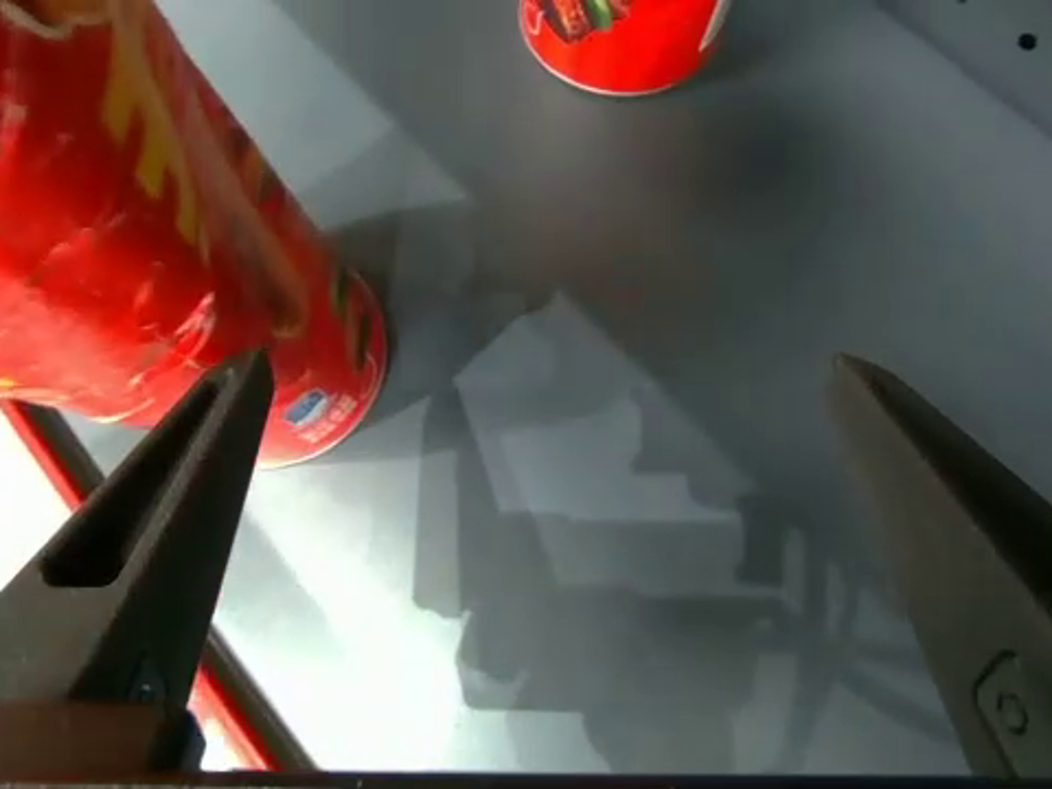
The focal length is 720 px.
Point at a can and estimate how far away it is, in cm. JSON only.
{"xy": [623, 47], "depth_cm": 22.4}
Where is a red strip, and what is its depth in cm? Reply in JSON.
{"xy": [257, 757], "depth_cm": 19.7}
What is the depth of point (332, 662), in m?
0.21
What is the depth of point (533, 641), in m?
0.20
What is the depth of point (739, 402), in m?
0.22
